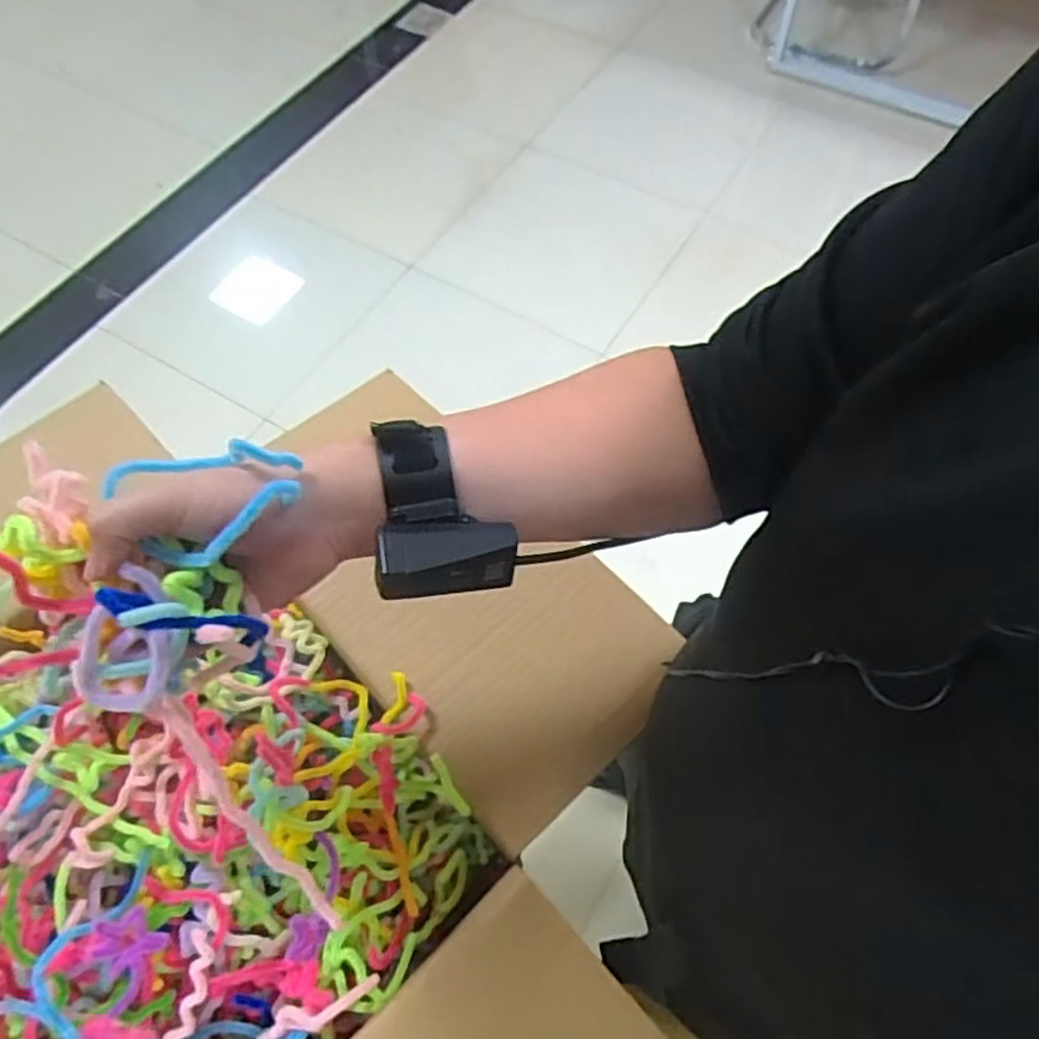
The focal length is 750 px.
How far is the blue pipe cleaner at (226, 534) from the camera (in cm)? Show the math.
Endpoints: (104, 499), (299, 457)
Actual size ≈ 9.0 cm
Size in the image = √((299 - 104)² + (499 - 457)²) = 199 px
Depth = focal length × actual size / size in the image = 750 × 9.0 / 199 = 33.9 cm
